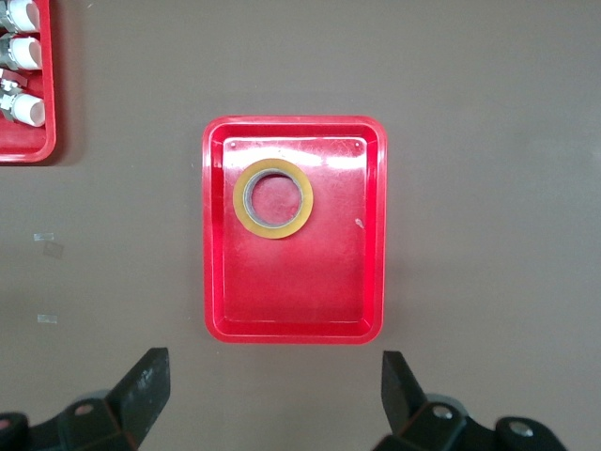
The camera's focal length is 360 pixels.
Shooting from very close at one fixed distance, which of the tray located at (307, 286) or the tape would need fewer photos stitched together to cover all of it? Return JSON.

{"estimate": "the tape"}

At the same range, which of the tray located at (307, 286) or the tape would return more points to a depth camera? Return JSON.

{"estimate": "the tray"}

